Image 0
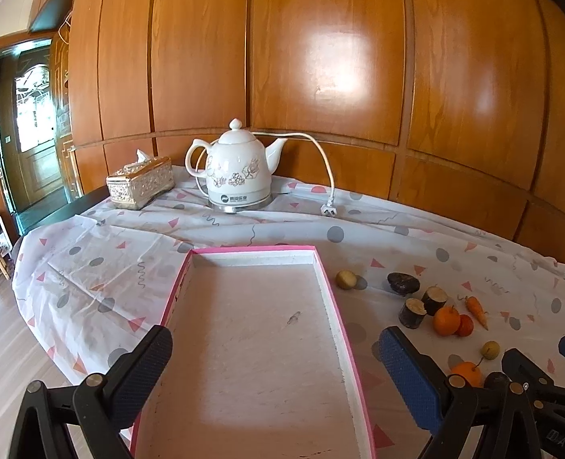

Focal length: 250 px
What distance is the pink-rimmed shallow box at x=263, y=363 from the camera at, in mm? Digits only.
222
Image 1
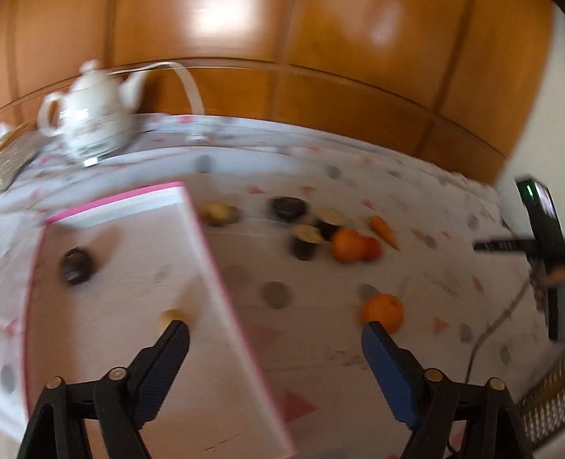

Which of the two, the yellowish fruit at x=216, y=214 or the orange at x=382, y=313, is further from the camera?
yellowish fruit
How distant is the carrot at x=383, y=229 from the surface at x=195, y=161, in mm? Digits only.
294
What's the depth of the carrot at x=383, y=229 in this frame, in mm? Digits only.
331
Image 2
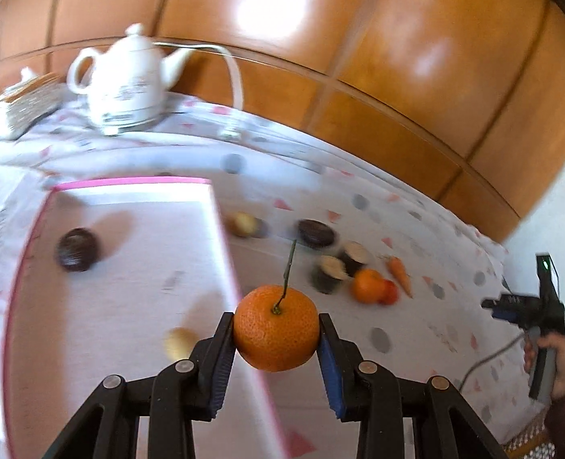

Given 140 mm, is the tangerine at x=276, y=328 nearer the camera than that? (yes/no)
Yes
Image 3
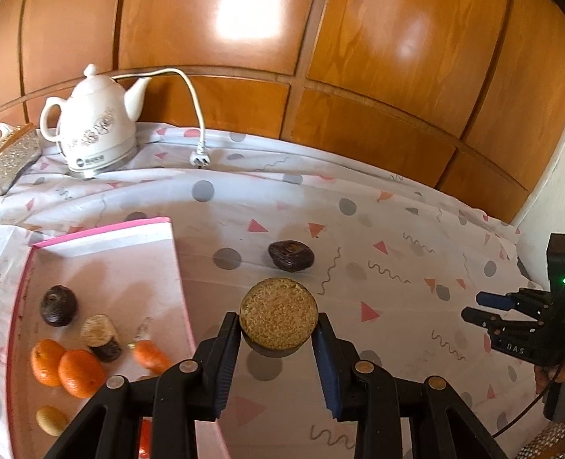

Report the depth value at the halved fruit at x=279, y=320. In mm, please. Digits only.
94
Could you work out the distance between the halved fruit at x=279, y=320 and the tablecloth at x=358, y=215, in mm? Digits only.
322
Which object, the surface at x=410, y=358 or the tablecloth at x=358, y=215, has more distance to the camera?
tablecloth at x=358, y=215
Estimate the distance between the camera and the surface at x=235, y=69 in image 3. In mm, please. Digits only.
392
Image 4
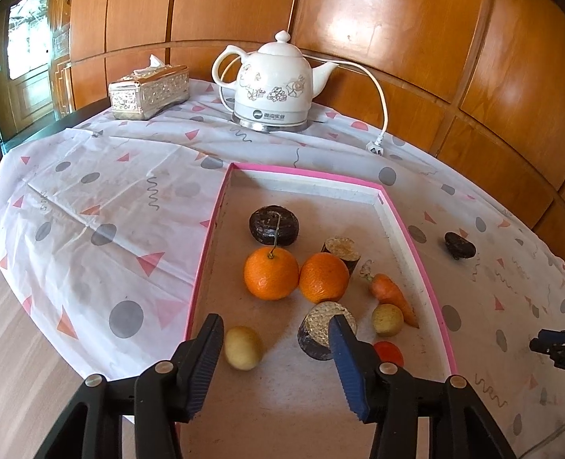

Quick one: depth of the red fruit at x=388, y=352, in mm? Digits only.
144
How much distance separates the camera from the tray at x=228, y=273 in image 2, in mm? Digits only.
189
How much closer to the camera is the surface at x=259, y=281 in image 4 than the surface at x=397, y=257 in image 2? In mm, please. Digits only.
195
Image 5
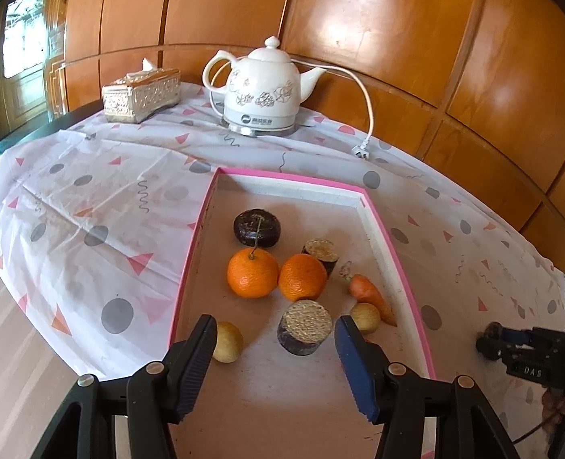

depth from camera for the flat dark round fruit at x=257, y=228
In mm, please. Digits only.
224
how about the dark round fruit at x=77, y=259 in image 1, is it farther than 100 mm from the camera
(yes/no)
Yes
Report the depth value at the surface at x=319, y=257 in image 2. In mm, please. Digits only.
288
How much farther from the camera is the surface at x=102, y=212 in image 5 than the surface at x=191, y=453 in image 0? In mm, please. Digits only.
103
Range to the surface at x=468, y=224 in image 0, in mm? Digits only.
498
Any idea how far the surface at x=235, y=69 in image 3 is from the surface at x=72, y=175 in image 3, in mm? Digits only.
360
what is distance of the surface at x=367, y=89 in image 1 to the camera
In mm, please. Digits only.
466
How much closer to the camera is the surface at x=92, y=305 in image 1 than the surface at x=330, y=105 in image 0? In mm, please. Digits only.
350
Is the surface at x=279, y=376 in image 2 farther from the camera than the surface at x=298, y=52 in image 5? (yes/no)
No
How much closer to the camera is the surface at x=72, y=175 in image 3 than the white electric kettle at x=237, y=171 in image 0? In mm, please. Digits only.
169
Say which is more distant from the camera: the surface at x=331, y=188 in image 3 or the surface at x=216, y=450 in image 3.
surface at x=331, y=188 in image 3
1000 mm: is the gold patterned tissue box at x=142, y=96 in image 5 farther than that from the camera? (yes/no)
No
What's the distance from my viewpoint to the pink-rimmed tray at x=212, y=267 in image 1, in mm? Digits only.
199
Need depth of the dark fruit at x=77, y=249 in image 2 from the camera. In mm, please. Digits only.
154
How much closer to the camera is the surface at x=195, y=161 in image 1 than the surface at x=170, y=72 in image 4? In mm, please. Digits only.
86
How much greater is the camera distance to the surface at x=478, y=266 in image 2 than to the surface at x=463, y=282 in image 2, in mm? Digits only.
79
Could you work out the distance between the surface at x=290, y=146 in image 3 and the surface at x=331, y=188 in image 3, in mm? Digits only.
138
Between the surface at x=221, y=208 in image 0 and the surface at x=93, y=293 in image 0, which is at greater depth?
surface at x=221, y=208 in image 0
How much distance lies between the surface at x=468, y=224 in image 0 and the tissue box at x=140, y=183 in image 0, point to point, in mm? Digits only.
837
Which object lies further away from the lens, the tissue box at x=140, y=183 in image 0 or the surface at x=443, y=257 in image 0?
tissue box at x=140, y=183 in image 0
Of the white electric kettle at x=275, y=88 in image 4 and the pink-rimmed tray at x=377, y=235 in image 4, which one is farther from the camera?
white electric kettle
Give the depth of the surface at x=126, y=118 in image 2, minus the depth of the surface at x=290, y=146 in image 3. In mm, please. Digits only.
-139
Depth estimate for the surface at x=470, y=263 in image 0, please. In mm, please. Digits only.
391
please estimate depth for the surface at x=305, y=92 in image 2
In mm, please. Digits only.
444
